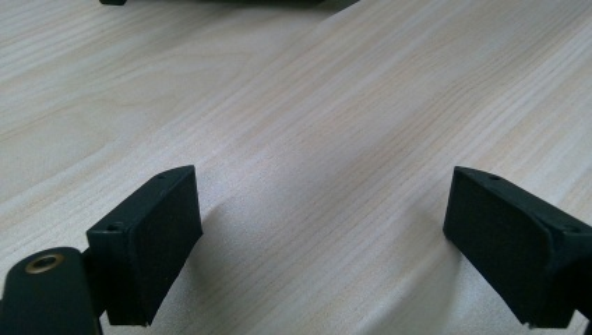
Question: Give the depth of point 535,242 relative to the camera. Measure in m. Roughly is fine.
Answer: Looks like 0.07 meters.

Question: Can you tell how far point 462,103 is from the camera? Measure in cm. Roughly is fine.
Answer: Roughly 17 centimeters.

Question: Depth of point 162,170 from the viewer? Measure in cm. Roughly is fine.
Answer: That's 15 centimeters.

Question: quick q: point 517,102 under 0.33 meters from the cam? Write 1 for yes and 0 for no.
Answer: 1

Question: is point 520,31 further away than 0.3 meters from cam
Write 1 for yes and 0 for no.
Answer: 0

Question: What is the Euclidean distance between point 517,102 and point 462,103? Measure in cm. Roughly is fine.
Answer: roughly 3 centimeters

